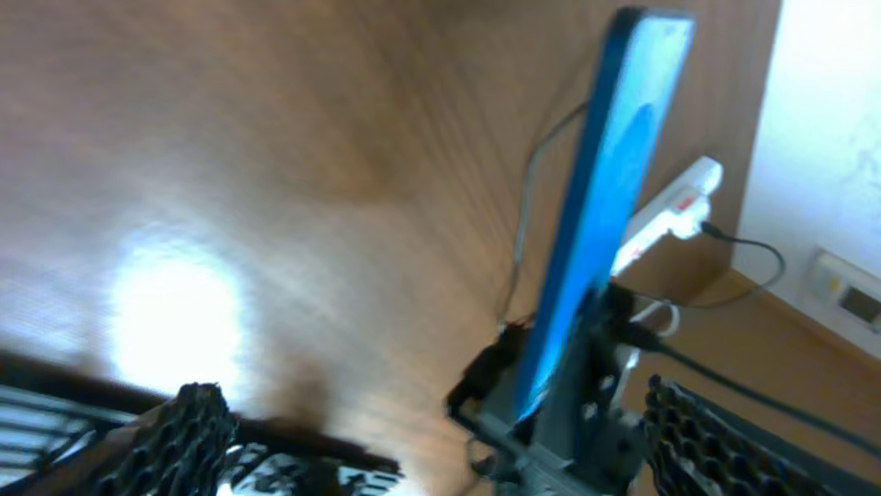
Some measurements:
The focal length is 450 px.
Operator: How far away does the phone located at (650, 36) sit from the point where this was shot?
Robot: 12.5 cm.
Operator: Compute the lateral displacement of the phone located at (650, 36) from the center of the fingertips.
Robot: 6.0 cm right.
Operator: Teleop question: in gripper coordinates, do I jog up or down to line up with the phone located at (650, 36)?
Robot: Up.
